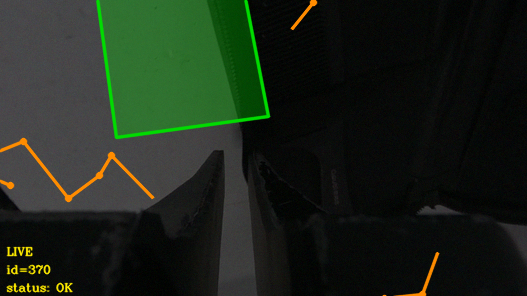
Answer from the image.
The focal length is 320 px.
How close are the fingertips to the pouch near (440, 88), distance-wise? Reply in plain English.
The gap between the jaw tips and the pouch near (440, 88) is about 10.3 cm.
